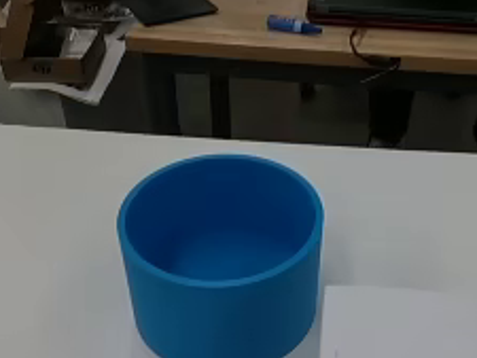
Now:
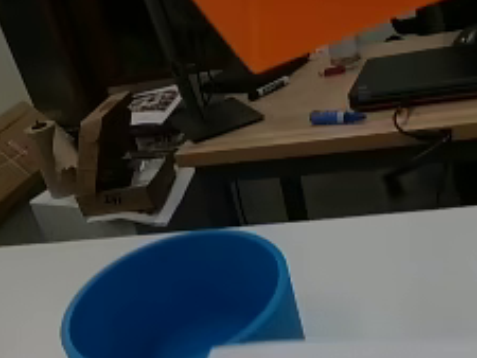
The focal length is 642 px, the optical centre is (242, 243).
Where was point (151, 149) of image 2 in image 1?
[80, 17]
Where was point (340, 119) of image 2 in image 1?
[297, 28]
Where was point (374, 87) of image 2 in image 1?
[331, 2]
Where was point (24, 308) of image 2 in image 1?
[17, 192]
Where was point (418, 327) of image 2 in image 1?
[398, 255]
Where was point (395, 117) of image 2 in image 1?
[351, 37]
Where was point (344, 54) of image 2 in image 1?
out of view
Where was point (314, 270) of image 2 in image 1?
hidden
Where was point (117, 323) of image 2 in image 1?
[146, 226]
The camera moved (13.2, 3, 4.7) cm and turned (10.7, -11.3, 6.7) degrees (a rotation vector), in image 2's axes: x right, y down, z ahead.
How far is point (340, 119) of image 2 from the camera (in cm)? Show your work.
Same point in image 1: (297, 28)
Lens distortion: small
With the camera's turn undone = (297, 28) rotated by (-10.7, 11.3, -6.7) degrees = (404, 138)
Parallax in x = 404 - 340 = 64 px
Pixels from centre = 404 - 242 = 162 px
Depth = (focal length * move right - pixels from centre * move ahead) / parallax = (642 * 13.2 - 162 * 4.7) / 64 = (8474.4 - 761.4) / 64 = 7713 / 64 = 120.5 cm
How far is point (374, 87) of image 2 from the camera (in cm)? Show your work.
Same point in image 1: (331, 2)
Lens distortion: small
With the camera's turn undone = (331, 2) rotated by (-10.7, 11.3, -6.7) degrees = (435, 108)
Parallax in x = 435 - 374 = 61 px
Pixels from centre = 435 - 242 = 193 px
Depth = (focal length * move right - pixels from centre * move ahead) / parallax = (642 * 13.2 - 193 * 4.7) / 61 = (8474.4 - 907.1) / 61 = 7567.3 / 61 = 124.1 cm
